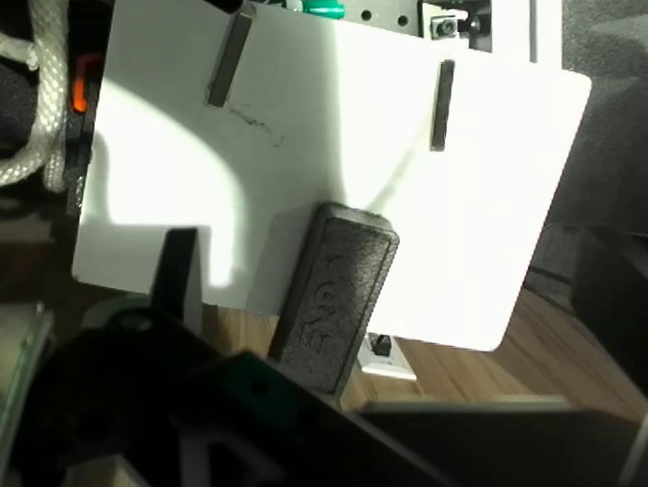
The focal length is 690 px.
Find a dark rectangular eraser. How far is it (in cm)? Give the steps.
Pixel: (334, 293)
Edge pixels: (289, 286), (372, 313)
Apparent size = sqrt((372 - 289)^2 + (313 - 286)^2) = 87 px
Physical size: about 5.6 cm
Depth = focal length * physical size / apparent size = 690 * 5.6 / 87 = 44.4 cm
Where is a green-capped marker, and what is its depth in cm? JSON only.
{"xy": [324, 7], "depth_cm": 44.7}
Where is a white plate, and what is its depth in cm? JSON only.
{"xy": [474, 235], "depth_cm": 46.5}
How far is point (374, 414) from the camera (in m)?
0.096
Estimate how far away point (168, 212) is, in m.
0.445
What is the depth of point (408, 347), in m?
1.136
